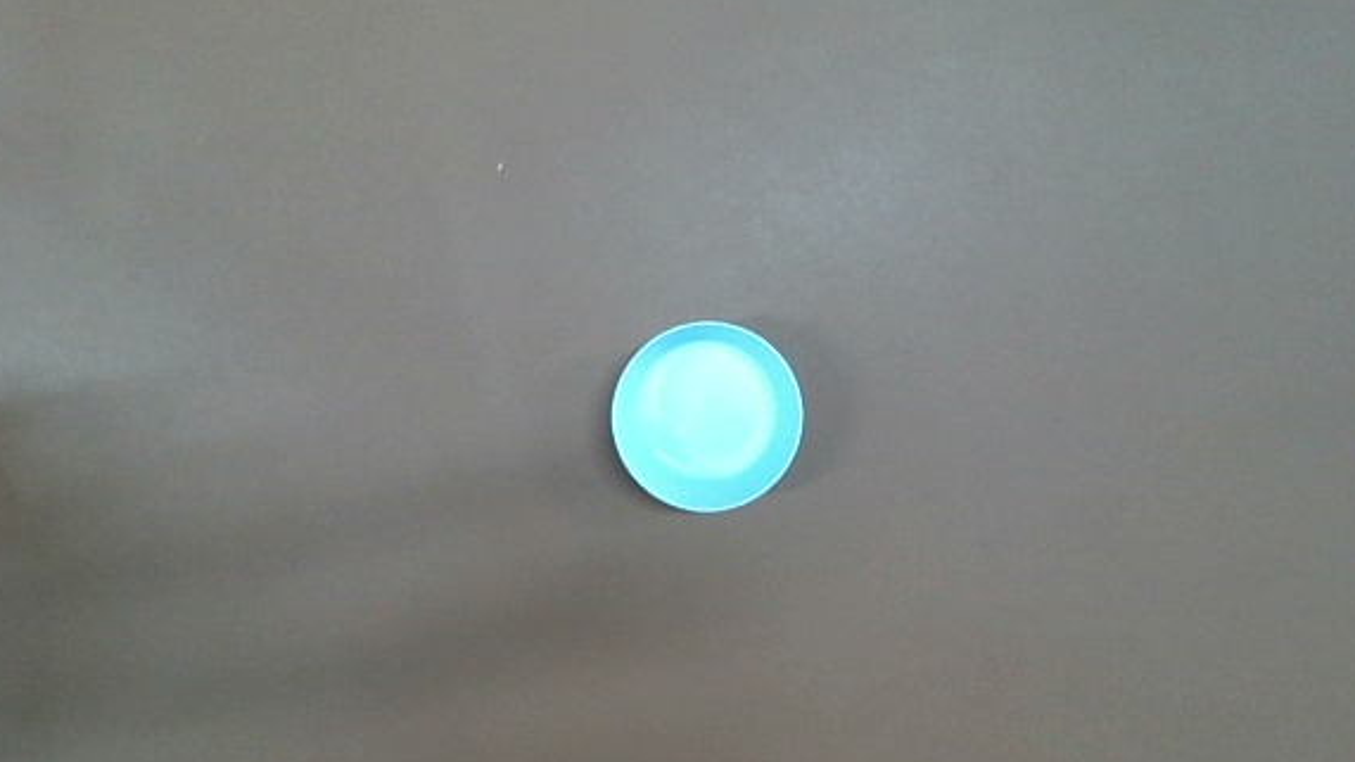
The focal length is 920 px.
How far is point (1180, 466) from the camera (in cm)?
62.1
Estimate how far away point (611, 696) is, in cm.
65.8
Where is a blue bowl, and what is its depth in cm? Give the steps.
Position in the image: (705, 397)
Endpoints: (640, 349), (774, 483)
Size in the image = sqrt((774 - 640)^2 + (483 - 349)^2) = 190 px
Physical size ≈ 12.3 cm
Depth = focal length * physical size / size in the image = 920 * 12.3 / 190 = 59.6 cm
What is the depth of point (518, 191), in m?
0.60
